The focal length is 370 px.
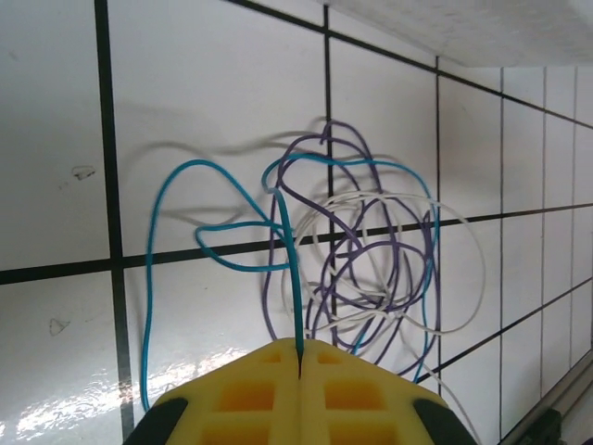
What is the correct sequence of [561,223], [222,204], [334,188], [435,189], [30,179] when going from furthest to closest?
[561,223] → [435,189] → [334,188] → [222,204] → [30,179]

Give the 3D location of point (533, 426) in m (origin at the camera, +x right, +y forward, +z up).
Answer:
(0.240, 0.365, -0.203)

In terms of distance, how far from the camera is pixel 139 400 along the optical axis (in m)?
0.13

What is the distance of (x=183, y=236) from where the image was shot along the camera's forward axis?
0.445ft

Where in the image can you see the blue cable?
(296, 279)

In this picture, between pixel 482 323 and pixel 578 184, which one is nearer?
pixel 482 323

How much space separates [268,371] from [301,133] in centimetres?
11.9

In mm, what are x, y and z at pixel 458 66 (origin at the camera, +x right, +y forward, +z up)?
(114, 254, 110)

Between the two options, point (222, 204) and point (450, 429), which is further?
point (222, 204)

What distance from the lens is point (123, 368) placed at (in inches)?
4.88

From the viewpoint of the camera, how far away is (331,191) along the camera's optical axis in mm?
182

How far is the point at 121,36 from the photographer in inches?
4.73

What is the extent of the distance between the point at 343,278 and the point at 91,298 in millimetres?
116

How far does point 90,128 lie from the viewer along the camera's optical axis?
115mm

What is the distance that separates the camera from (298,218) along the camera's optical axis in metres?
0.17

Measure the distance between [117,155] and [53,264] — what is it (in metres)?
0.04

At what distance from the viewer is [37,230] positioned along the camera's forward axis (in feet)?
0.35

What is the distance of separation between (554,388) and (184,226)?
0.47 metres
